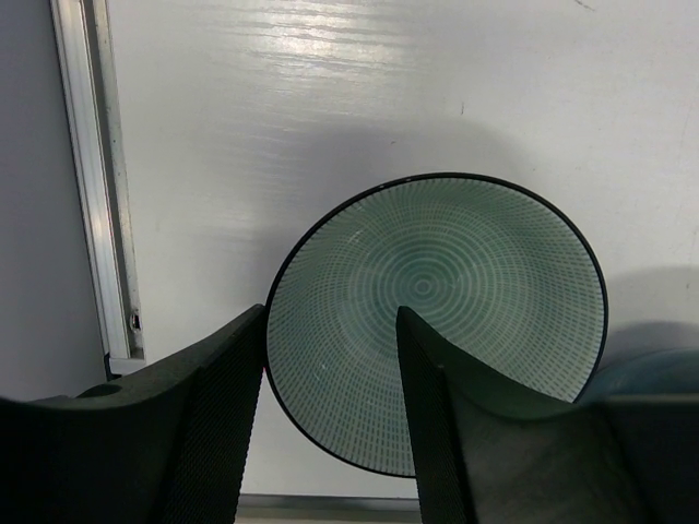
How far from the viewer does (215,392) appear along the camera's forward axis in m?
0.093

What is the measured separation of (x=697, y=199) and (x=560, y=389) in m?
0.110

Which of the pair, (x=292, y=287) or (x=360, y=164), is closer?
(x=292, y=287)

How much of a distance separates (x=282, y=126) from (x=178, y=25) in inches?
2.05

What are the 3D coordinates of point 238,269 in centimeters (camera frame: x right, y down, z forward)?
(-4.9, 0.2, 19.2)

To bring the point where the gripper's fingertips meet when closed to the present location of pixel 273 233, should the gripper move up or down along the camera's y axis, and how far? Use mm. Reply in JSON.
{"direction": "up", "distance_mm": 31}

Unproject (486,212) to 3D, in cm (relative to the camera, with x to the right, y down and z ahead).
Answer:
(4.8, -1.8, 14.7)

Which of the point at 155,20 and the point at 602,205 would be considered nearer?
the point at 155,20

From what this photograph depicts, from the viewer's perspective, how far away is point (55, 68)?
19.2cm

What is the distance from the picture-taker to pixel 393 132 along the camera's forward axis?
0.172 metres

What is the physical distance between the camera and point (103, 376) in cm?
23.5

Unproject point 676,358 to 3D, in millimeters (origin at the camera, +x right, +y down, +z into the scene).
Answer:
(132, 38, 169)

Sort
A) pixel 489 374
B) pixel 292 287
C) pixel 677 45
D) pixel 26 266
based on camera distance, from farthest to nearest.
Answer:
pixel 26 266, pixel 677 45, pixel 292 287, pixel 489 374

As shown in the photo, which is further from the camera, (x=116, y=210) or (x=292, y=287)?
(x=116, y=210)

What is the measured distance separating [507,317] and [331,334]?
0.230ft

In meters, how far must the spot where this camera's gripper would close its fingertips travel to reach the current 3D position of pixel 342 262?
0.026

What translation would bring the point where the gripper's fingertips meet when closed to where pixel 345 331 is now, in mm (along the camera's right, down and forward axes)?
(5, 10, 28)

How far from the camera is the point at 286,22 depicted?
159 mm

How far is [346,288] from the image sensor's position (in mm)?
174

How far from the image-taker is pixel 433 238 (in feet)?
0.560

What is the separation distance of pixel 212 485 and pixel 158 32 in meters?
0.157

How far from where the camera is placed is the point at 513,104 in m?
0.169

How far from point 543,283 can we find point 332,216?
8.3 cm

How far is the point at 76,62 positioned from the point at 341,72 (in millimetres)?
112

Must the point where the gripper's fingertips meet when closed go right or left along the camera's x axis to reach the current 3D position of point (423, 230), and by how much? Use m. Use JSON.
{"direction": "right", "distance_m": 0.036}

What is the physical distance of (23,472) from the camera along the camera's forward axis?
1.72 inches

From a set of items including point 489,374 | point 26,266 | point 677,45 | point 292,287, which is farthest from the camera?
point 26,266
